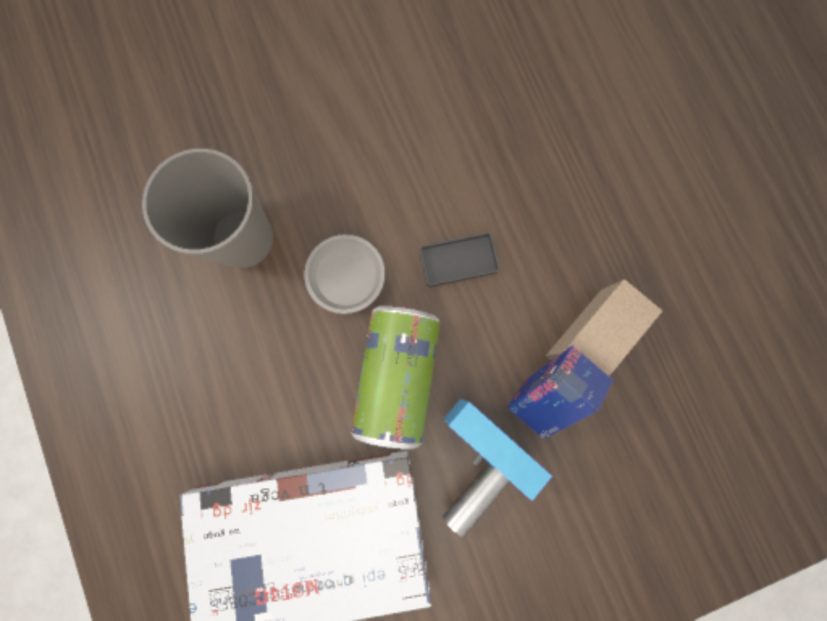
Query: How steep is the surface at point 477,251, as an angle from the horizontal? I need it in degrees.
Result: 0
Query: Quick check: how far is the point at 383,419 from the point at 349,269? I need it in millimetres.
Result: 165
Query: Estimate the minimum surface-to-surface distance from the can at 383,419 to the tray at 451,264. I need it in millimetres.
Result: 35
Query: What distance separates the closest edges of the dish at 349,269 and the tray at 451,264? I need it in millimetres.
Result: 39
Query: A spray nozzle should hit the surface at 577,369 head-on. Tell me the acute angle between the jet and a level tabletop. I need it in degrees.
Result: 59
